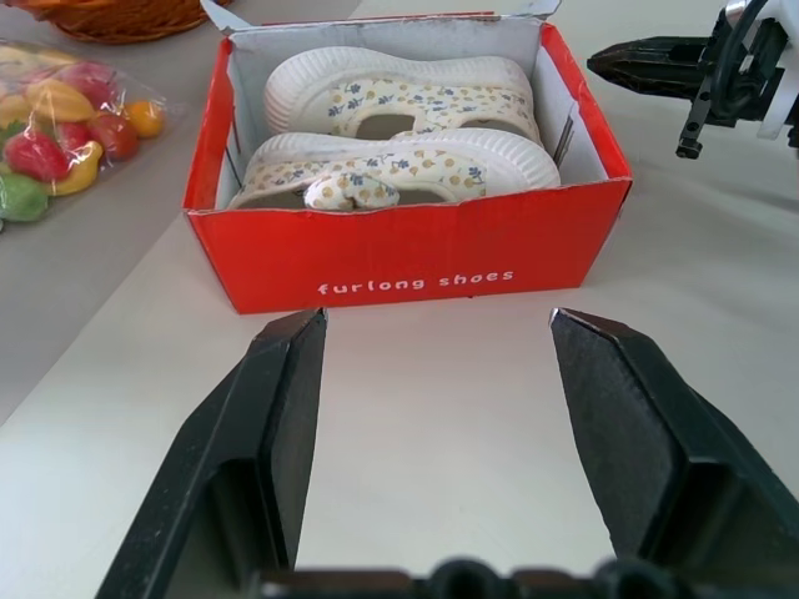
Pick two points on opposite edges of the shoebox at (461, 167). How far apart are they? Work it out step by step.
Physical size ≈ 20.0 cm
Edge pixels: (194, 156), (631, 174)
Apparent size = √((631 - 194)² + (174 - 156)²) = 437 px
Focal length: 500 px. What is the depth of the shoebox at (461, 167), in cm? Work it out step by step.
Distance from the camera = focal length · physical size / apparent size = 500 · 20.0 / 437 = 22.9 cm
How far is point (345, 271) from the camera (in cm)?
24.4
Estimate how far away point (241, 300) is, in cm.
25.8
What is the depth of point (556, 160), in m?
0.286
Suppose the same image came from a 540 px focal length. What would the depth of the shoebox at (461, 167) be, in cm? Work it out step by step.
Distance from the camera = focal length · physical size / apparent size = 540 · 20.0 / 437 = 24.7 cm
